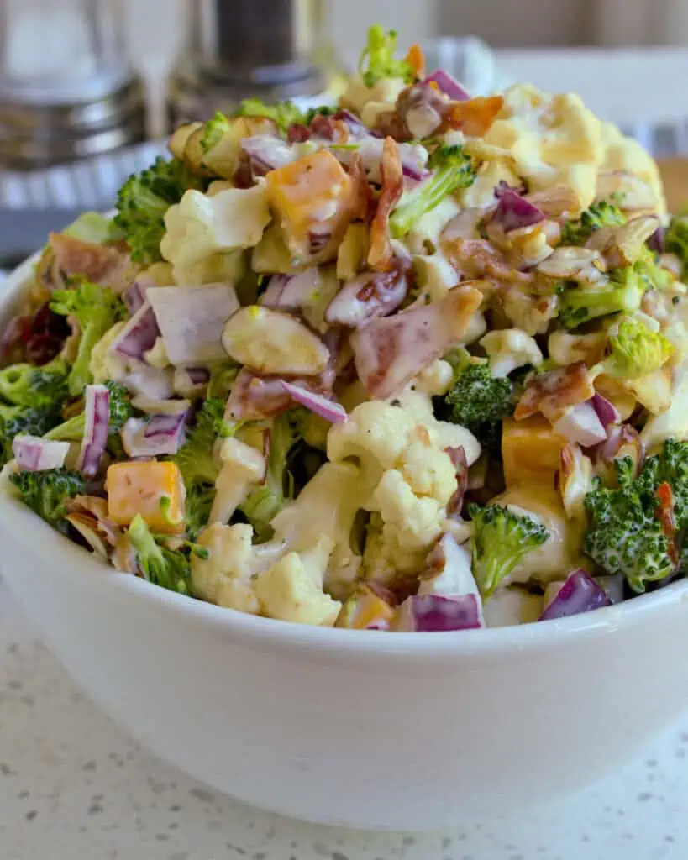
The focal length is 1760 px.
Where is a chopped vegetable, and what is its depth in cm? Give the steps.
Location: (501, 542)
Edges: (480, 592), (513, 511)
Apparent size = sqrt((513 - 480)^2 + (592 - 511)^2) = 87 px
Physical size: about 1.5 cm
Depth = focal length * physical size / apparent size = 1760 * 1.5 / 87 = 30.3 cm
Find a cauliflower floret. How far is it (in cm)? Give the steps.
Location: (212, 226)
Edges: (160, 253), (266, 198)
Apparent size = sqrt((266 - 160)^2 + (253 - 198)^2) = 119 px
Physical size: about 2.2 cm
Depth = focal length * physical size / apparent size = 1760 * 2.2 / 119 = 32.5 cm
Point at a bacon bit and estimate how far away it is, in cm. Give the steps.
Location: (386, 207)
Edges: (378, 270), (394, 141)
Apparent size = sqrt((394 - 378)^2 + (270 - 141)^2) = 130 px
Physical size: about 2.4 cm
Depth = focal length * physical size / apparent size = 1760 * 2.4 / 130 = 32.5 cm
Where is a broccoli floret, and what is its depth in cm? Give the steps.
Location: (627, 527)
Edges: (616, 460), (640, 593)
Apparent size = sqrt((640 - 616)^2 + (593 - 460)^2) = 135 px
Physical size: about 2.4 cm
Depth = focal length * physical size / apparent size = 1760 * 2.4 / 135 = 31.3 cm
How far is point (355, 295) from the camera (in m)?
0.329
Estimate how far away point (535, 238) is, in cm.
33.5
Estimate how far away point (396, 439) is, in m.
0.317
